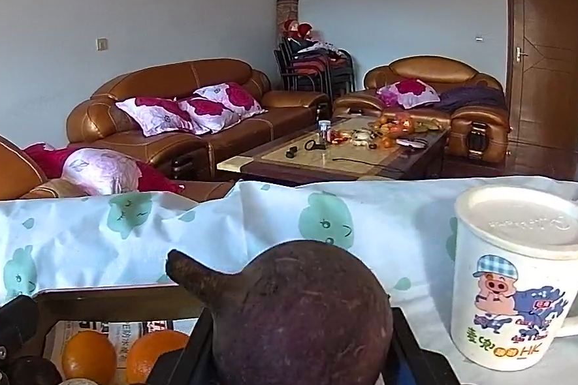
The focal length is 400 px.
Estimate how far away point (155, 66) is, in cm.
279.1
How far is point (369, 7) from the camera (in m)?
3.94
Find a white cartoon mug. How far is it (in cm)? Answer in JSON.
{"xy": [528, 246], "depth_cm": 17.8}
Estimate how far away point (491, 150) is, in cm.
295.7
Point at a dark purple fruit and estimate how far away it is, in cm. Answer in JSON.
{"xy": [302, 322], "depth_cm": 7.9}
